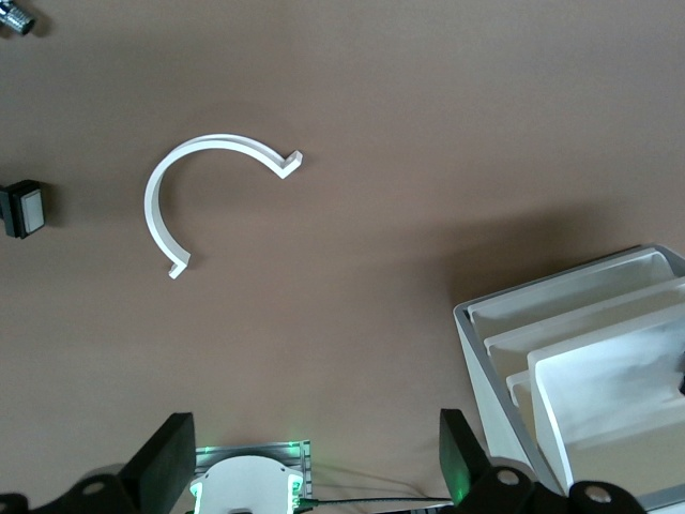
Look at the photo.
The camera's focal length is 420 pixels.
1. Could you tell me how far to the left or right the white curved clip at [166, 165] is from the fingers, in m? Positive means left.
+0.165
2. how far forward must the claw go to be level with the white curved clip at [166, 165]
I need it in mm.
249
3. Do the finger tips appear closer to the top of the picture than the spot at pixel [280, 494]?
yes
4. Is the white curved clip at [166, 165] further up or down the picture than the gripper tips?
up
